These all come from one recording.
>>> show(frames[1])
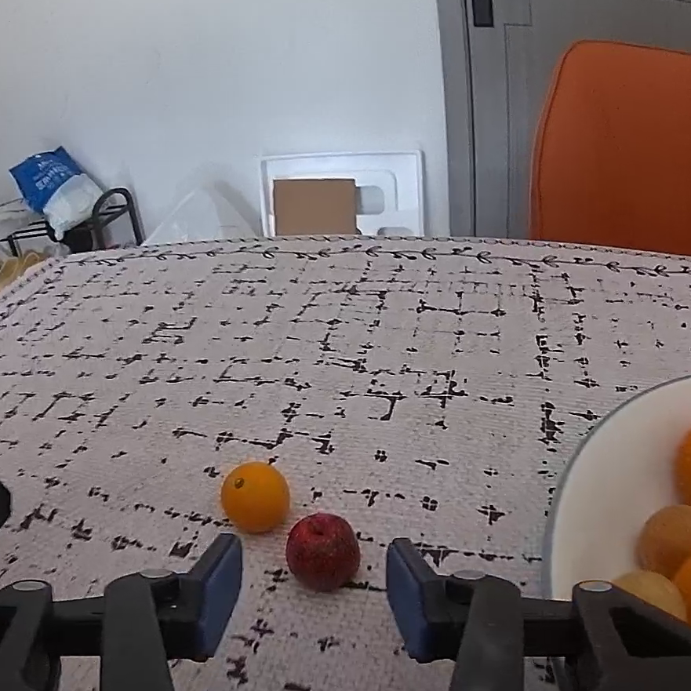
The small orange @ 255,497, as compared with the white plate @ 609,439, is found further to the left in the image.
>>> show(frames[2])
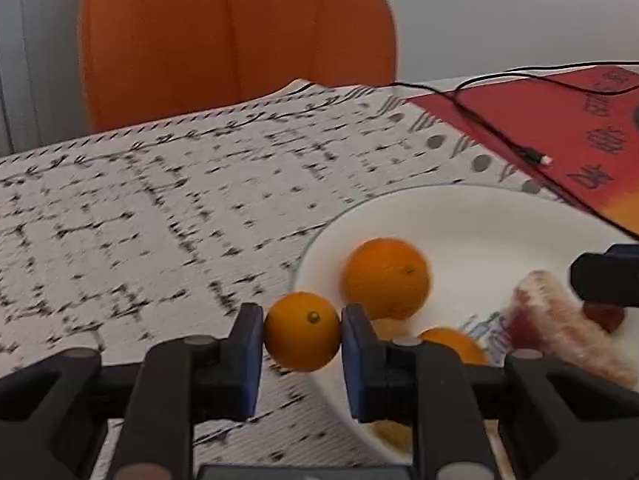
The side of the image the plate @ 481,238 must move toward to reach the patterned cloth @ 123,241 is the left.
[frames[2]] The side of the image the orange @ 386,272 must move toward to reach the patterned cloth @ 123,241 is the left.
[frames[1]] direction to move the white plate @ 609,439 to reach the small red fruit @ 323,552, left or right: left
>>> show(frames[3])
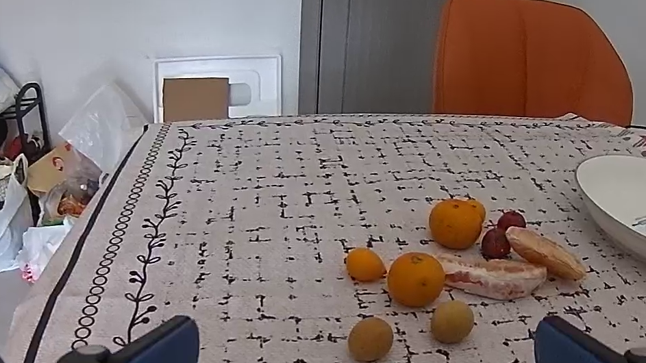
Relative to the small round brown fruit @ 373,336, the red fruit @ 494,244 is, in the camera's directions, 9.7 cm right, 4.5 cm up and 10.4 cm forward.
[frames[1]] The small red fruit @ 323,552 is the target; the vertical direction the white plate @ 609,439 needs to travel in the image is down.
